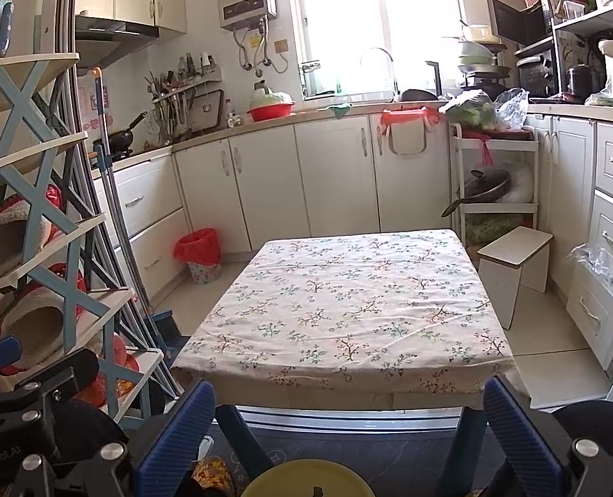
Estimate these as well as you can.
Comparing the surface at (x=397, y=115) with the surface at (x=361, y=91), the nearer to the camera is the surface at (x=397, y=115).
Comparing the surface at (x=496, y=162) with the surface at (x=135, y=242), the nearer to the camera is the surface at (x=496, y=162).
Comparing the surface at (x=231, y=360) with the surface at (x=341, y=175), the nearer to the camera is the surface at (x=231, y=360).
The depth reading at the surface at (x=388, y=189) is 1.57 m.
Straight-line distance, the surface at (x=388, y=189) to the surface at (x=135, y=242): 1.26 m.
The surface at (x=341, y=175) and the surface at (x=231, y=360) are 1.29 m apart.
